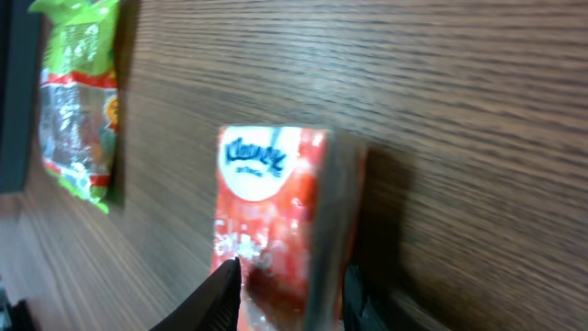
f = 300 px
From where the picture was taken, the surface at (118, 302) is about 229 mm away.
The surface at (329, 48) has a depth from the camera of 117 mm.
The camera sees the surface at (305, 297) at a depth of 85 mm.
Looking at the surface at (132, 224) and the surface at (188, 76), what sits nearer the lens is the surface at (188, 76).
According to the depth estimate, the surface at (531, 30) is 79 mm from the camera.
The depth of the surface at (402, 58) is 99 mm.
